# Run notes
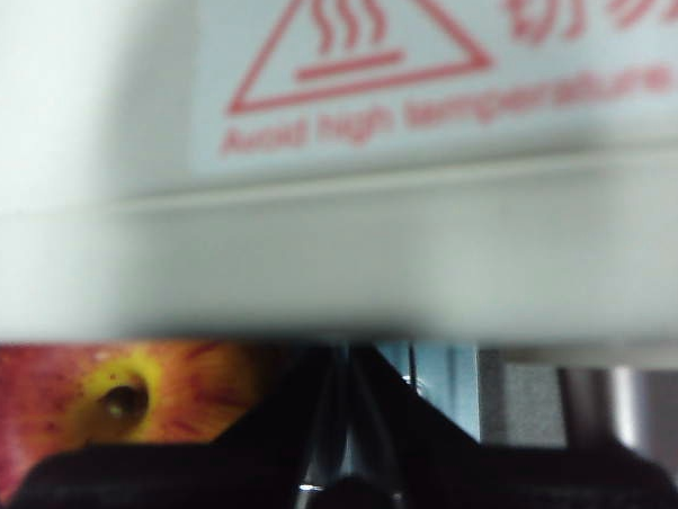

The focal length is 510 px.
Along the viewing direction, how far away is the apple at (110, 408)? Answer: 12.0 centimeters
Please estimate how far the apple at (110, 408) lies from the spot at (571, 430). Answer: 10.7 centimeters
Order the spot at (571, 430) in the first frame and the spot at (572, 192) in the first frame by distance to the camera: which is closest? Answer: the spot at (572, 192) in the first frame
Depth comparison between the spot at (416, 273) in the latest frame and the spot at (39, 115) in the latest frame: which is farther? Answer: the spot at (39, 115) in the latest frame
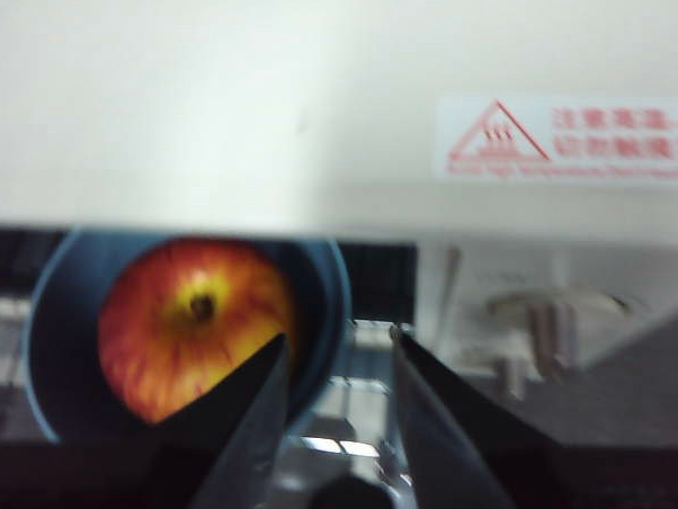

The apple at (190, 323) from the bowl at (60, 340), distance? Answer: 6.1 centimeters
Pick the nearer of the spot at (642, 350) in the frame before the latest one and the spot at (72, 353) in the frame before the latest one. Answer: the spot at (642, 350) in the frame before the latest one
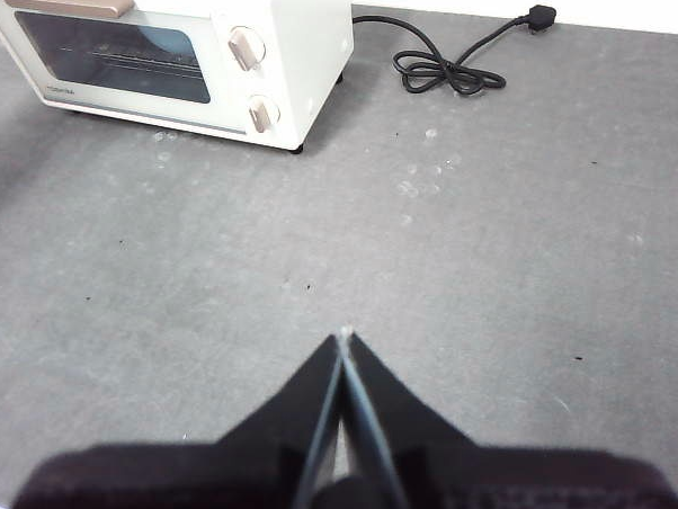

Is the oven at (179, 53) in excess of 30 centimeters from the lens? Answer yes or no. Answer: yes
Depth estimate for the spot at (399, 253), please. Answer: 51.0 centimeters
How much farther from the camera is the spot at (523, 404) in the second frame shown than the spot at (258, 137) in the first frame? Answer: 19.0 centimeters
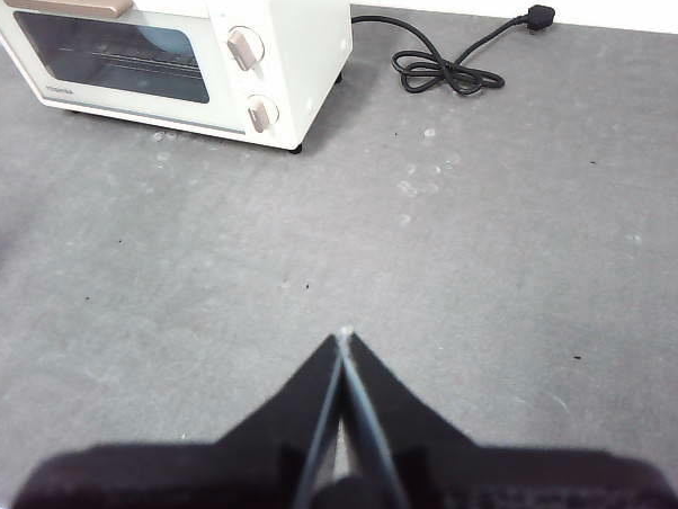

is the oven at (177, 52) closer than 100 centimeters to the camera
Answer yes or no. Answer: yes
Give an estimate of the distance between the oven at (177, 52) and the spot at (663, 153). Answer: 53.4 centimeters
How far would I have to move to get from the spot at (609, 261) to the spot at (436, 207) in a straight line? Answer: 17.4 centimeters
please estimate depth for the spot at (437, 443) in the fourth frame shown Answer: 8.0 centimeters
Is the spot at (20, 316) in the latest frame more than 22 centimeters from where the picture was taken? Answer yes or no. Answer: yes
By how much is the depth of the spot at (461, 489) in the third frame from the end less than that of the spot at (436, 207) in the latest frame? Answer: 45.8 centimeters
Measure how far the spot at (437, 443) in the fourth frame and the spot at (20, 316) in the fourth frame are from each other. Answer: 53.1 centimeters
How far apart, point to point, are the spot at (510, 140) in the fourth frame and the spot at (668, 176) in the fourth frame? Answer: 16.8 centimeters
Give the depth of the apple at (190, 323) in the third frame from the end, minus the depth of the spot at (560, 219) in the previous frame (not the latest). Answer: -34.7 centimeters
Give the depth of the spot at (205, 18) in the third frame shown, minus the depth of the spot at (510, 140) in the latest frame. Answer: -12.4 centimeters
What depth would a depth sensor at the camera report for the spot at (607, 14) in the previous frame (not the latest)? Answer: 69.6 centimeters
